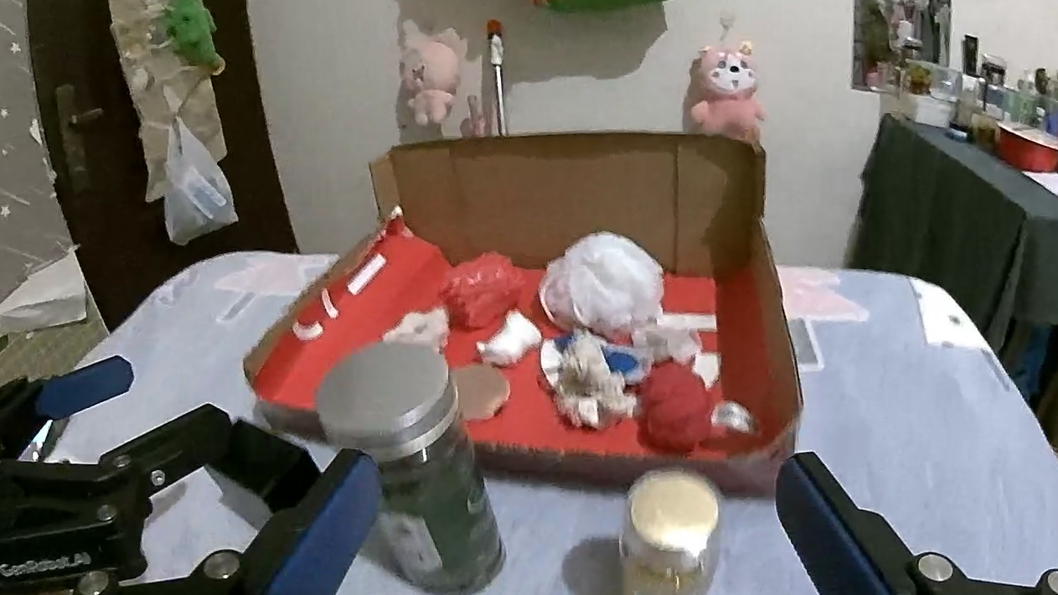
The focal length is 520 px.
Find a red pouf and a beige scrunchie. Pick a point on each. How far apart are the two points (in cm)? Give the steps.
Red pouf: at (482, 290), depth ≈ 41.4 cm
Beige scrunchie: at (592, 385), depth ≈ 32.1 cm
Offset across the image ≈ 10.7 cm
Depth offset = 41.4 - 32.1 = 9.3 cm
Straight-line distance = sqrt(offset across the image^2 + depth offset^2) = sqrt(10.7^2 + 9.3^2) = 14.2 cm
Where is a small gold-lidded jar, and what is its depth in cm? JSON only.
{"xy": [670, 545], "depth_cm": 17.6}
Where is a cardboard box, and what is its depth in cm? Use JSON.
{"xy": [579, 180], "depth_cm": 46.1}
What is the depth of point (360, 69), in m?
1.291
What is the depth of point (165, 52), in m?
0.902
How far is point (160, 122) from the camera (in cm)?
94.0
